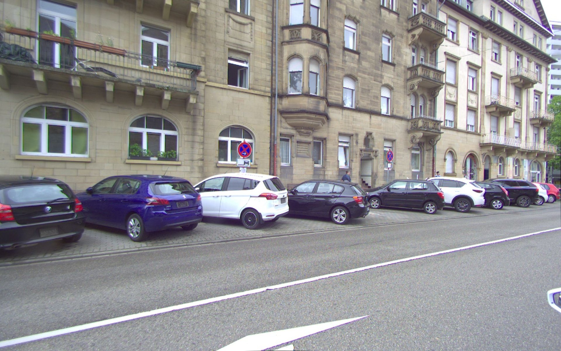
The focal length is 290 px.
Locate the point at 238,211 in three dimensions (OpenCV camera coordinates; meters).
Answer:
(-1.32, 0.98, 8.60)

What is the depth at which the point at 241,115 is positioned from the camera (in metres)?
14.7

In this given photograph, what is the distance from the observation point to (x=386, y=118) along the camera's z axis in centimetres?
2033

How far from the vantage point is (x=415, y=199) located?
533 inches

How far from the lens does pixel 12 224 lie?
5.07 m

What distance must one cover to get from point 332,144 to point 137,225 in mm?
13252

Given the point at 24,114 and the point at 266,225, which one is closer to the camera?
the point at 266,225

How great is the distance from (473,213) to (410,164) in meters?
10.0

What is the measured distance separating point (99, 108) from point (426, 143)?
71.0 ft

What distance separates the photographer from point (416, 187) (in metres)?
14.8

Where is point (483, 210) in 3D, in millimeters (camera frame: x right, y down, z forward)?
(10151, 1610, 14571)

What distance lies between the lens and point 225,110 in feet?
46.6

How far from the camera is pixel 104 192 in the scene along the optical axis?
7.24 meters

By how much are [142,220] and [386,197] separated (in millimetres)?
11120

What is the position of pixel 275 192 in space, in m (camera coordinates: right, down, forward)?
(-0.22, 0.42, 8.56)

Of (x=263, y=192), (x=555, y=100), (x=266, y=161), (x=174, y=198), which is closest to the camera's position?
(x=174, y=198)

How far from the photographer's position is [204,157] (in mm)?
13656

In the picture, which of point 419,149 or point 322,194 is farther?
point 419,149

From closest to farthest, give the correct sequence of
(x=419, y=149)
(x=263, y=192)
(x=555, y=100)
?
(x=263, y=192)
(x=419, y=149)
(x=555, y=100)

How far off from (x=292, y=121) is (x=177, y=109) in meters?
6.11

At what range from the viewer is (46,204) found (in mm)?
5561

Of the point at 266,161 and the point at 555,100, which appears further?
the point at 555,100

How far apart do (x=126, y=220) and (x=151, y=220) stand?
0.89 m
